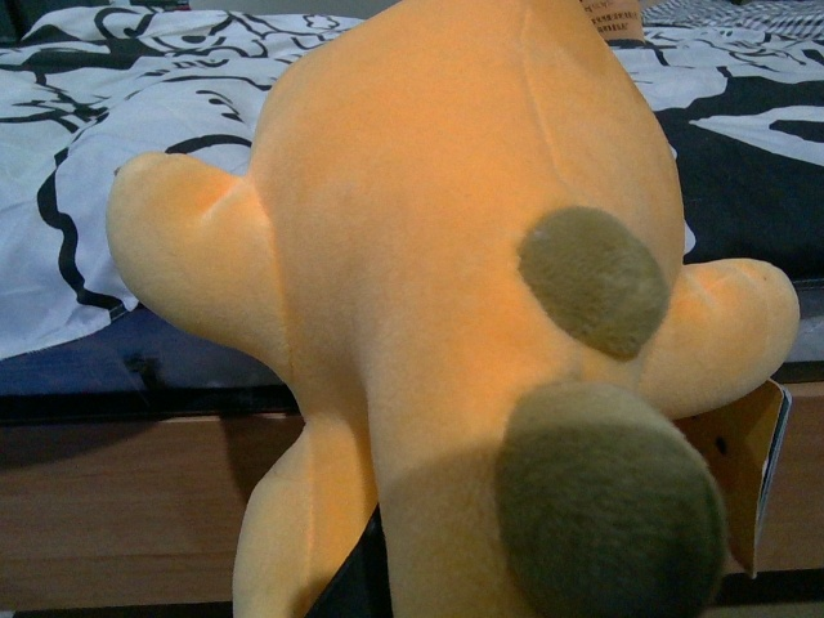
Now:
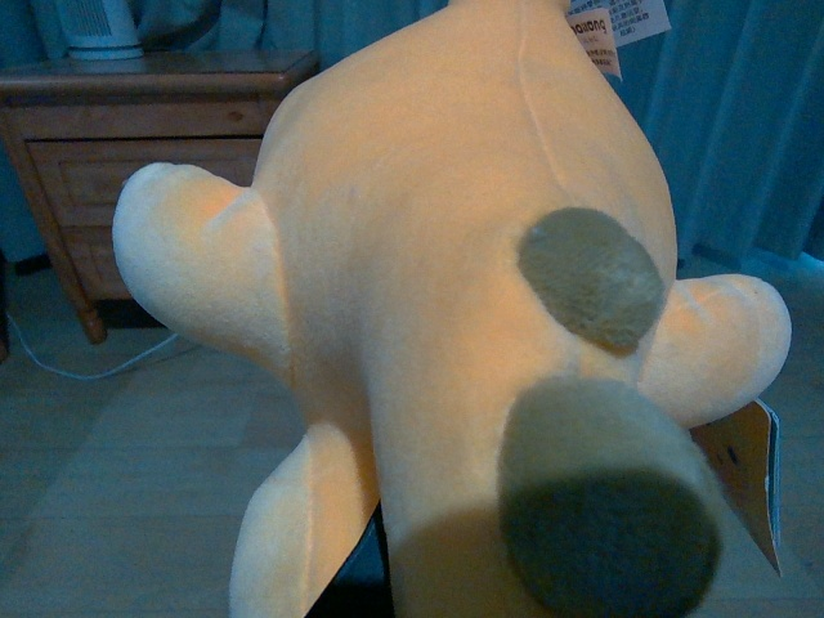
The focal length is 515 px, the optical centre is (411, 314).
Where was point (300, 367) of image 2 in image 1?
[303, 369]
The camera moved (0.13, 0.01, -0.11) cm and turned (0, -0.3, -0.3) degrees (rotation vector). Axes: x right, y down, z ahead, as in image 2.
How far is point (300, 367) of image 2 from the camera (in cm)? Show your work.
Same point in image 1: (303, 369)
Lens distortion: small
Corrected for the turn = (303, 369) rotated by (0, 0.3, 0.3) degrees = (306, 368)
Disparity in x = 306 − 300 = 6 px, too small to triangulate
Depth ≈ 10.6 cm
